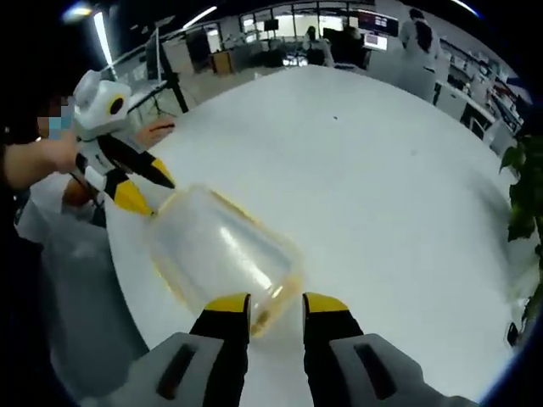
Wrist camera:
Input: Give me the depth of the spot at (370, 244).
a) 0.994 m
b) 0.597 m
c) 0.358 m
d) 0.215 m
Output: d
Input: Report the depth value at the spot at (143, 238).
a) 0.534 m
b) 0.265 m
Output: b
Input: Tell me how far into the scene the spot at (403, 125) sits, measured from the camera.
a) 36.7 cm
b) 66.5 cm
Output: a
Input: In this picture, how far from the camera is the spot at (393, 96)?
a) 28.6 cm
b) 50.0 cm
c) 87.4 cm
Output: b
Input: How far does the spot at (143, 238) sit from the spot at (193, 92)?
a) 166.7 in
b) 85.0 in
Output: a
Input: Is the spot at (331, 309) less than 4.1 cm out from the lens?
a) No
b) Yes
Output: a
